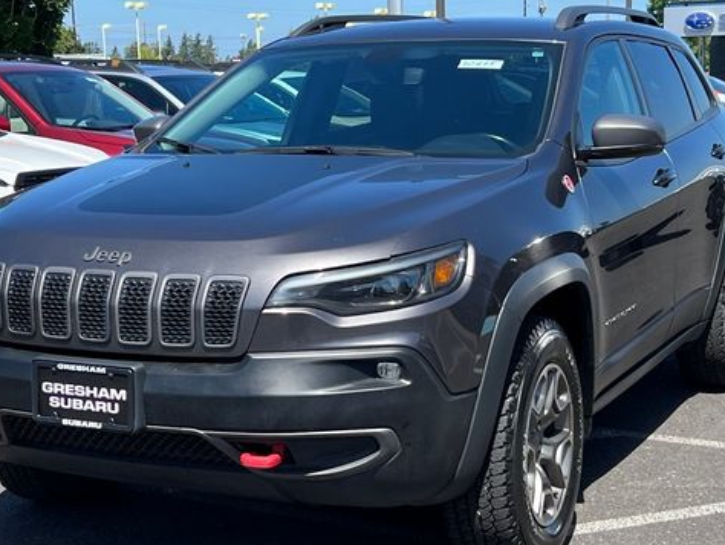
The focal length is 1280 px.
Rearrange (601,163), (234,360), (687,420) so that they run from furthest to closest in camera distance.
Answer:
(687,420), (601,163), (234,360)

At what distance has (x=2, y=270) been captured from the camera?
3.77 m

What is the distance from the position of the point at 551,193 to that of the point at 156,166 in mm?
1378

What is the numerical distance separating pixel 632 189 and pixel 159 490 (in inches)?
84.4

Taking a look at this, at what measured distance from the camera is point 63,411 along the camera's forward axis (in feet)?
11.8

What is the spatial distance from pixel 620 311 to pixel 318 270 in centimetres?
159

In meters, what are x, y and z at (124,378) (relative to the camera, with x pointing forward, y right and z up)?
(3.51, -0.65, -0.29)

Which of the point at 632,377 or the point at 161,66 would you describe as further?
the point at 161,66

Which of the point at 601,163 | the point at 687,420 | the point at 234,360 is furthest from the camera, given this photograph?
the point at 687,420

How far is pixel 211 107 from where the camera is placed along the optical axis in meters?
5.23

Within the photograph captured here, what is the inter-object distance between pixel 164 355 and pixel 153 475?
368 mm

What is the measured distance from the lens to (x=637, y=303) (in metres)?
4.84

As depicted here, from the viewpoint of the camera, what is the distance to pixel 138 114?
11.4 m

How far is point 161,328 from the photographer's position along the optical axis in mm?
3499

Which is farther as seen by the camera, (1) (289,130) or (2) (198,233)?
(1) (289,130)

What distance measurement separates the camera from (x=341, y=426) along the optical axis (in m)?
3.41

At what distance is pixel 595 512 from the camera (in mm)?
4693

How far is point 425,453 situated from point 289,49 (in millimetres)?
2469

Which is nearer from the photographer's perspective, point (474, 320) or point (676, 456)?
point (474, 320)

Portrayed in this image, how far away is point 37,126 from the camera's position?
10.6m

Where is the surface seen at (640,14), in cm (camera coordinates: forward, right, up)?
(619, 133, 124)

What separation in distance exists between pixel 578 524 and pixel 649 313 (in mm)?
931

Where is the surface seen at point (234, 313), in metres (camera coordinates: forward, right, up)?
(3.45, -0.34, -0.11)
